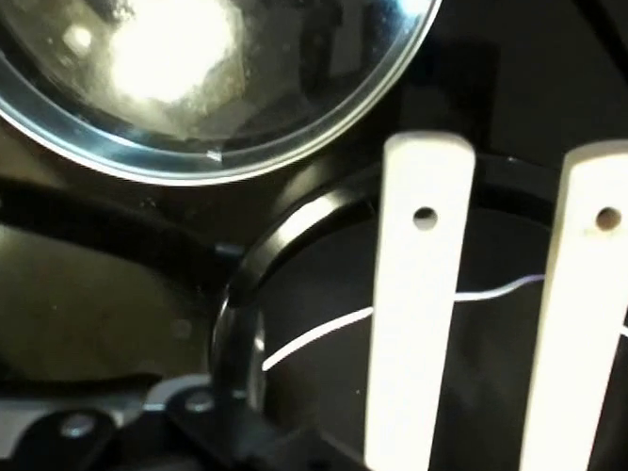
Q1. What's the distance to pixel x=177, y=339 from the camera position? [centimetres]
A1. 34.9

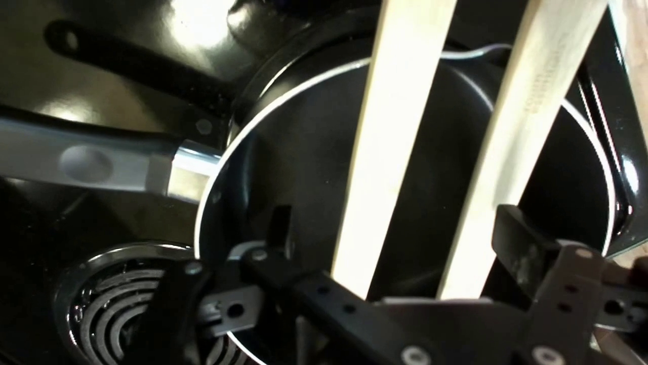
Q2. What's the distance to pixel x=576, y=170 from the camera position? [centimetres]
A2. 18.2

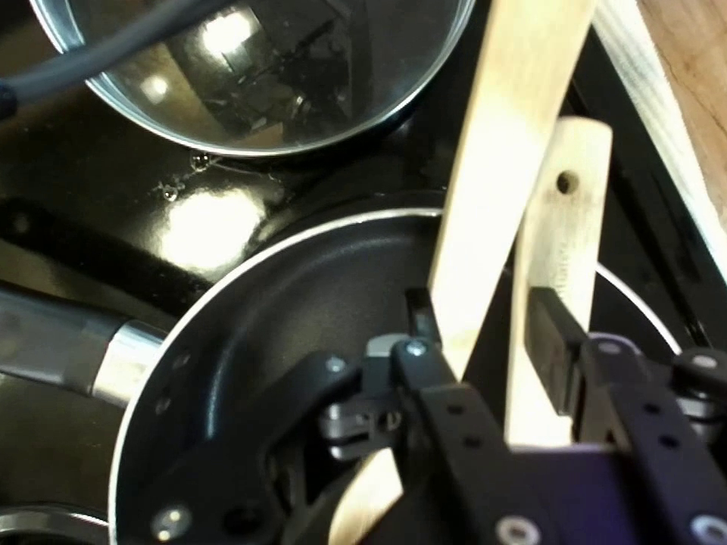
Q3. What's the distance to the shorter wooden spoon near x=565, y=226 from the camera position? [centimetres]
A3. 16.7

